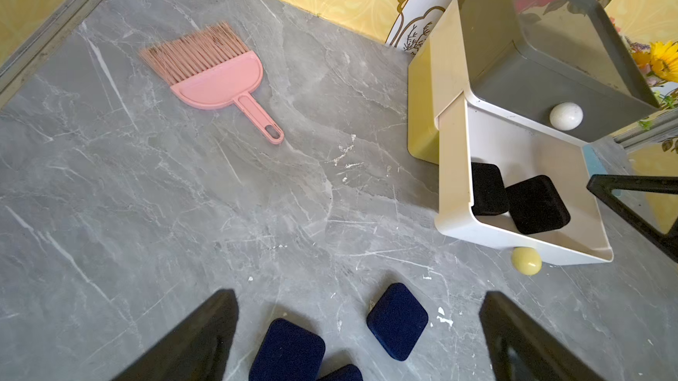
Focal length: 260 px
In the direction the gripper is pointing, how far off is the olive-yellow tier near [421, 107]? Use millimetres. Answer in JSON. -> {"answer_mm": 340}
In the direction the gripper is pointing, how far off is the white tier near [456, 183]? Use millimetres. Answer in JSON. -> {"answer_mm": 180}
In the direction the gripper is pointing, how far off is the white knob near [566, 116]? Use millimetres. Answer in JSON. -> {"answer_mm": 213}
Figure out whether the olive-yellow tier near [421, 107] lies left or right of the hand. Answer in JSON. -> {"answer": "right"}
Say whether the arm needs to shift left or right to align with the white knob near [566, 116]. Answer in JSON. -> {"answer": "right"}
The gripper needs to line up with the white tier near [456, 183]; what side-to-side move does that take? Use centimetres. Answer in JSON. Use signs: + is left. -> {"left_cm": -11.2}
